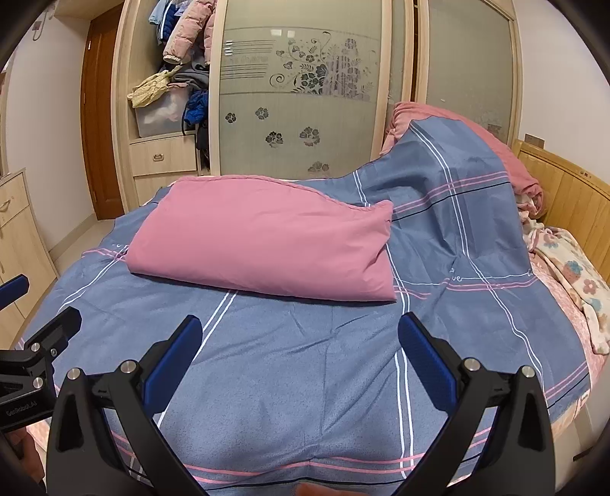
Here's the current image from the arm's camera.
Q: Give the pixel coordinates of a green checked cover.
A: Not found.
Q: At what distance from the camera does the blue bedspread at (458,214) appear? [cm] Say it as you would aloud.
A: Fifty-six centimetres.
